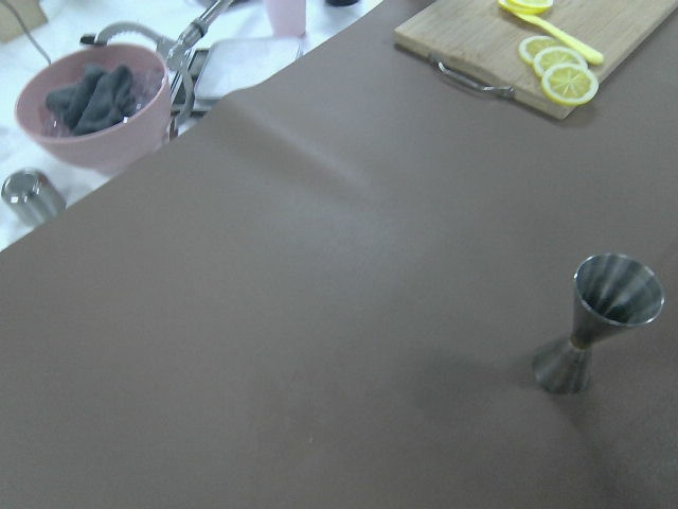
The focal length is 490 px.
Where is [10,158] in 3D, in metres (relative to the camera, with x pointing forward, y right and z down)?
(0.705, -0.474, -0.142)

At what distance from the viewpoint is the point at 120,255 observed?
46.8 centimetres

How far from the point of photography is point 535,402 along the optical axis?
14.14 inches

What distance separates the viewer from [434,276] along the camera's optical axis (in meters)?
0.427

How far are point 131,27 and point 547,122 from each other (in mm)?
549

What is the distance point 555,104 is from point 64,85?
63.0cm

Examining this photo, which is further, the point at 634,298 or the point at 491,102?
the point at 491,102

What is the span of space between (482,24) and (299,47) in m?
0.289

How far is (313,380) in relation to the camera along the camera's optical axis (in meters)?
0.382

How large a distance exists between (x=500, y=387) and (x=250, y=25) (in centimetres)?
75.9

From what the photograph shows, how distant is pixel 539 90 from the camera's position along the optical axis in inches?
20.81

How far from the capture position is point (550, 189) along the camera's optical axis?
47.2cm

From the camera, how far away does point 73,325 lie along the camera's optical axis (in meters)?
0.428

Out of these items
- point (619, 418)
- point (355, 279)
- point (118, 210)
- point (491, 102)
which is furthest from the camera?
point (491, 102)

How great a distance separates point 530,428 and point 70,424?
0.342 metres

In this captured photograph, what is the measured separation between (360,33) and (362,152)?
0.222 metres

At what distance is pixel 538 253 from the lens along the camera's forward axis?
1.418 feet

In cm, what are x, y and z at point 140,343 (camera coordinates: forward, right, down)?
(41.2, -16.7, 7.2)

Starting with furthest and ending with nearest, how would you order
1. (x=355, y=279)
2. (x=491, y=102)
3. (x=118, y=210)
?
(x=491, y=102), (x=118, y=210), (x=355, y=279)

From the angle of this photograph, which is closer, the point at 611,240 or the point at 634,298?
the point at 634,298

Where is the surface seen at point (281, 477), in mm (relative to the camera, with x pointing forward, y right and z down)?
(343, -41, 153)

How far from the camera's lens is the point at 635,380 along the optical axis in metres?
0.362

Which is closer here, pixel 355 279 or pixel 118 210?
pixel 355 279
